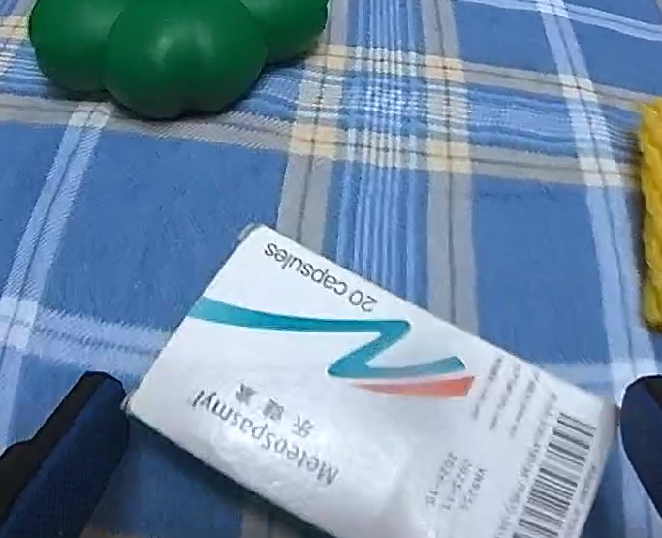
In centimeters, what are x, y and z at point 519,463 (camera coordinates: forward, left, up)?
(10.7, -3.5, -3.8)

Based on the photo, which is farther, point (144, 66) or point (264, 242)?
point (144, 66)

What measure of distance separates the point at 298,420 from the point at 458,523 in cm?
3.6

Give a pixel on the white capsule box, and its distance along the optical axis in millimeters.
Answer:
(378, 406), 111 millimeters

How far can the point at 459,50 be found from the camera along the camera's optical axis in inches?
7.46

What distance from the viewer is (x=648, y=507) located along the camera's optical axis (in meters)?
0.120

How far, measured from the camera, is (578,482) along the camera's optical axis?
10.6 cm

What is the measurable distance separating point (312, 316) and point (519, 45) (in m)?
0.136

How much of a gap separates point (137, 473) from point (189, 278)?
0.048 m

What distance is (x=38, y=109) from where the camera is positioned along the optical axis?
163 mm

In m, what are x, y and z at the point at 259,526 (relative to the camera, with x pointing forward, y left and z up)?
(0.116, 0.016, -0.054)

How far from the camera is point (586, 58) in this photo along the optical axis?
0.194 metres

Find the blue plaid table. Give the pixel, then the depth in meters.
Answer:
(407,33), 0.192 meters

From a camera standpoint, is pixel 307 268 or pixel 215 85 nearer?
pixel 307 268

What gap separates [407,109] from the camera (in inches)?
6.84

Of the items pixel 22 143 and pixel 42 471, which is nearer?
pixel 42 471

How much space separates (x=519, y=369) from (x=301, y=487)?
0.049 meters

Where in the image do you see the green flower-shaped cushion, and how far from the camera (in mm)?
(179,14), 150 mm

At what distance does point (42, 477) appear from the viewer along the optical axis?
8.1 cm

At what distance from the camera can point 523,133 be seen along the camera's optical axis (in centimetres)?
17.3
